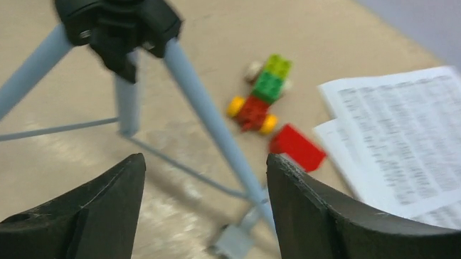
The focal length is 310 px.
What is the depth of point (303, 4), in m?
0.53
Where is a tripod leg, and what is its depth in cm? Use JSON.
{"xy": [54, 48], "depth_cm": 15.9}
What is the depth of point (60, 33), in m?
0.16
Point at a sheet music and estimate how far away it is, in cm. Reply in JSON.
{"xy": [414, 126], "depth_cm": 46.1}
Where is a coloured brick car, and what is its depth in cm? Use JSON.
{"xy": [265, 75], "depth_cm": 39.0}
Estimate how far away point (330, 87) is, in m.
0.46
